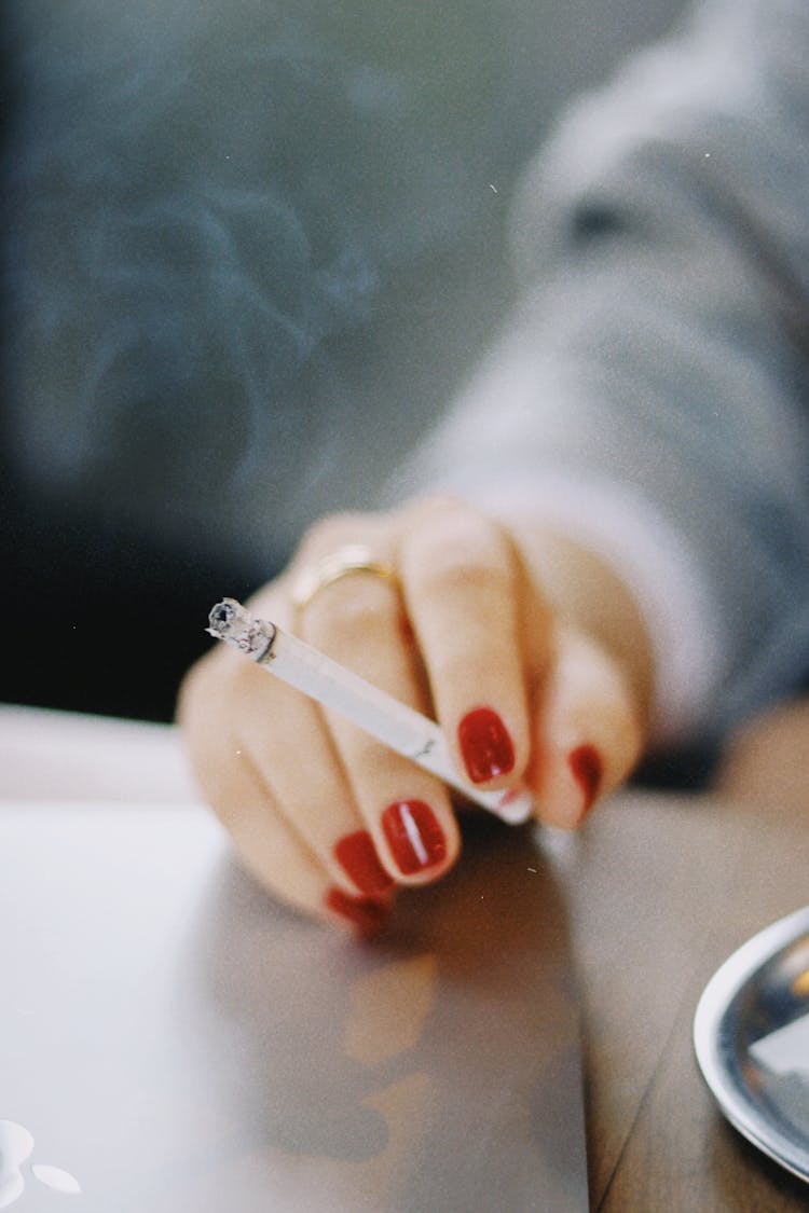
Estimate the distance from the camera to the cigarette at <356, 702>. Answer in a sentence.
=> Its depth is about 23.2 centimeters.
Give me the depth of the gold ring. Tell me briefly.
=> Looks like 29.0 centimeters.
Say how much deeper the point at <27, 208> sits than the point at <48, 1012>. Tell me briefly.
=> About 11.8 centimeters.
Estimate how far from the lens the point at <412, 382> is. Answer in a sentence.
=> That's 37.3 centimeters.
